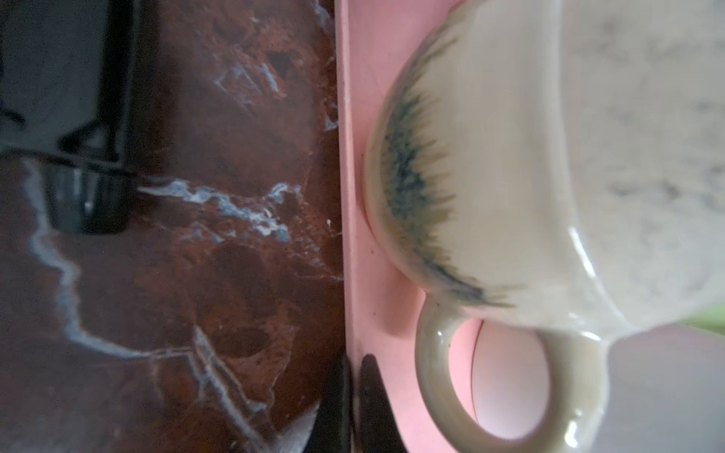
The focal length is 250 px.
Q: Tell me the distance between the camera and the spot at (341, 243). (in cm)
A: about 10.3cm
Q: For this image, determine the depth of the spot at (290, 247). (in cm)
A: about 9.3cm
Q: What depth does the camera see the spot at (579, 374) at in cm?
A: about 6.1cm
